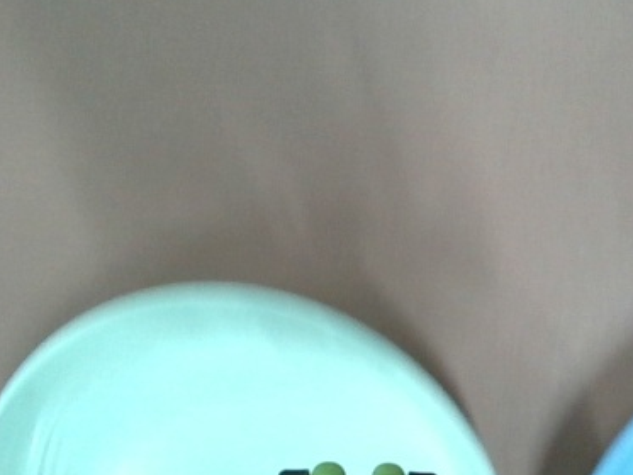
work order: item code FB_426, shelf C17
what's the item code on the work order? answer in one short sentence the item code is FB_426.
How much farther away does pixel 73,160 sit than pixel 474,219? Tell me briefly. Pixel 73,160 is farther from the camera than pixel 474,219 by 34mm.
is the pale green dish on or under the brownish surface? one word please on
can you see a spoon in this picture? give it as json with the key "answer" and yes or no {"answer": "no"}
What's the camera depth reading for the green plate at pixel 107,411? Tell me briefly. The camera is separated from the green plate at pixel 107,411 by 243mm.
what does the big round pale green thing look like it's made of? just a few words smooth plastic or glazed ceramic
